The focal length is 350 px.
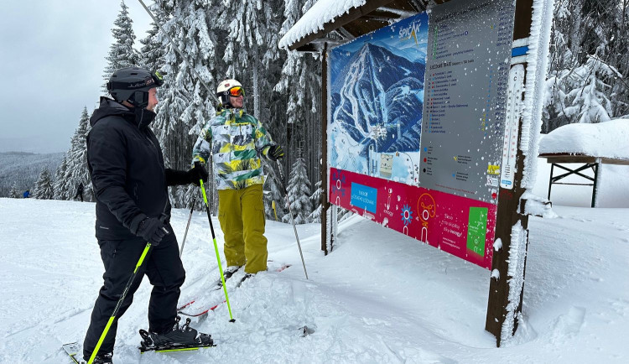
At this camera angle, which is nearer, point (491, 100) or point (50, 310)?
point (491, 100)

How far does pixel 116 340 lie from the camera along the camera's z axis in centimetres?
329

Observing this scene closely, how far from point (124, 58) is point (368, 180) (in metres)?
22.2

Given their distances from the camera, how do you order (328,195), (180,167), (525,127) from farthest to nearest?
(180,167) → (328,195) → (525,127)

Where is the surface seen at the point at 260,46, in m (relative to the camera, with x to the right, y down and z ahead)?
(-2.18, -5.46, 14.21)

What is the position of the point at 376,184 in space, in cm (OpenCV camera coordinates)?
(87, 3, 490)

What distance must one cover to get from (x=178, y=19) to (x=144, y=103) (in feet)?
41.6

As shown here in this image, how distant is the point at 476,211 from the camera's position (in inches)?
128

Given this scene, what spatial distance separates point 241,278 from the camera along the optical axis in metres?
4.36

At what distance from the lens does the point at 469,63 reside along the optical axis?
3213 mm

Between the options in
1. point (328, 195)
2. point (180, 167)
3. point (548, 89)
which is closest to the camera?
point (328, 195)

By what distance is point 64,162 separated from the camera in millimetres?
33969

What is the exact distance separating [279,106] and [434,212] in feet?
48.7

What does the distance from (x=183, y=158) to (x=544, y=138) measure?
1483 centimetres

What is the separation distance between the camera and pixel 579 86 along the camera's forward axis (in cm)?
1398

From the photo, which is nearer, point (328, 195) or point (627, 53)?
point (328, 195)

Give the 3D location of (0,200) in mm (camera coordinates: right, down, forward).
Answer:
(-11425, 686, 12812)

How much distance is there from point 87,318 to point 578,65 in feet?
54.2

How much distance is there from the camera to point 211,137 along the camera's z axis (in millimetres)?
4562

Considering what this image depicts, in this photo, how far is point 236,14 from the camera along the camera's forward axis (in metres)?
13.2

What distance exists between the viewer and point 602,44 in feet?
38.9

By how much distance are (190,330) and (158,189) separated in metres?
1.30
